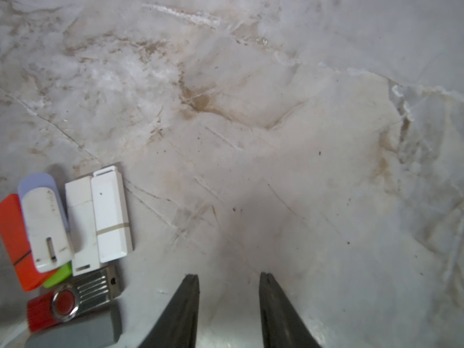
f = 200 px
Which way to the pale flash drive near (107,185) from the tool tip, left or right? That's left.
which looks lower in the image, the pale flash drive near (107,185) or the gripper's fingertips In the image, the gripper's fingertips appear lower than the pale flash drive near (107,185).
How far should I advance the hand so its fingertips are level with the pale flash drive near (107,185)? 4.7 cm along the approach axis.
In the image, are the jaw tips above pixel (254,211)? No.
